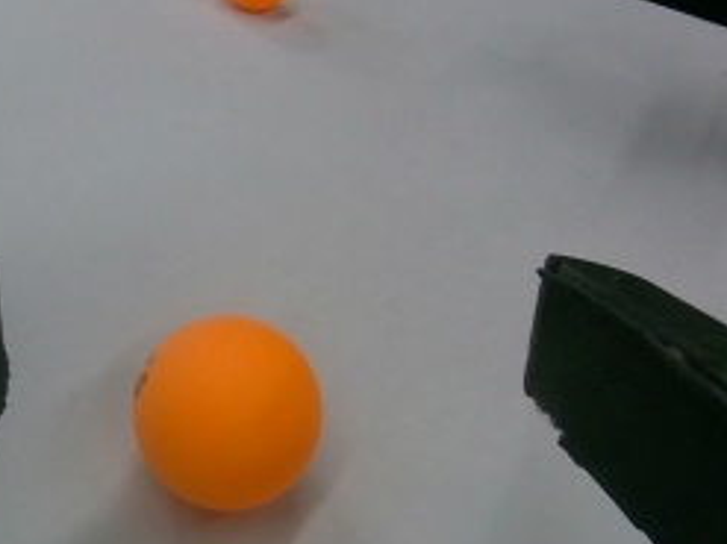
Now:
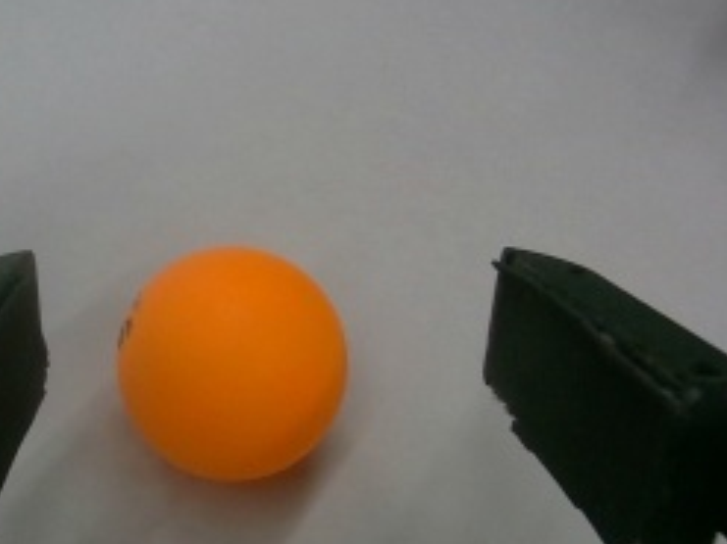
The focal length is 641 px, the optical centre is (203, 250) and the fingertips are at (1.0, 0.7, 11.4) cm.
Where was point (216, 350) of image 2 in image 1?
[216, 394]
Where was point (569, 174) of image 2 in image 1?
[519, 256]
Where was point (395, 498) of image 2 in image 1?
[372, 533]
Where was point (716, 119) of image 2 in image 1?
[645, 206]
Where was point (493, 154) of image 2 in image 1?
[452, 239]
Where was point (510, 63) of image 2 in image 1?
[466, 160]
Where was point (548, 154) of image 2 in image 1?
[501, 239]
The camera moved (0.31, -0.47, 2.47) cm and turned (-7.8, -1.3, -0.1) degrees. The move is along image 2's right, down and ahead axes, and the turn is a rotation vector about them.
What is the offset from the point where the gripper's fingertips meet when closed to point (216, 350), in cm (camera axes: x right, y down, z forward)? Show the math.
Same point in image 1: (216, 394)
Lens distortion: small
Without the rotation = (216, 394) rotated by (7.8, 1.3, 0.1) degrees = (230, 305)
Parallax in y = 305 - 350 = -45 px
Pixels from centre = 305 - 250 = 55 px
Depth = (focal length · move down - pixels from centre · move ahead) / parallax = (641 · (-0.47) - 55 · 2.47) / (-45) = (-301.27 - 135.85) / (-45) = -437.12 / (-45) = 9.7 cm
Right of the camera = (x - centre x) · depth / focal length = (216 - 203) · 9.7 / 641 = 0.2 cm
Down from the camera = (y - centre y) · depth / focal length = (350 - 250) · 9.7 / 641 = 1.5 cm
Offset = (right, down, depth) - fingertips = (0.2, 1.5, 9.7) - (1.0, 0.7, 11.4) = (-0.8, 0.8, -1.7) cm
Would the fingertips close on that exact spot? yes
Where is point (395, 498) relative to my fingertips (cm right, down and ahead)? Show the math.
Same point in image 1: (372, 533)
Lens distortion: small
Without the rotation = (372, 533) rotated by (7.8, 1.3, 0.1) degrees = (379, 436)
Parallax in y = 436 - 498 = -62 px
Pixels from centre = 436 - 250 = 186 px
Depth = (focal length · move down - pixels from centre · move ahead) / parallax = (641 · (-0.47) - 186 · 2.47) / (-62) = (-301.27 - 459.42) / (-62) = -760.69 / (-62) = 12.3 cm
Right of the camera = (x - centre x) · depth / focal length = (395 - 203) · 12.3 / 641 = 3.7 cm
Down from the camera = (y - centre y) · depth / focal length = (498 - 250) · 12.3 / 641 = 4.8 cm
Offset = (right, down, depth) - fingertips = (3.7, 4.8, 12.3) - (1.0, 0.7, 11.4) = (2.7, 4.1, 0.9) cm
Would the fingertips close on that exact spot? no
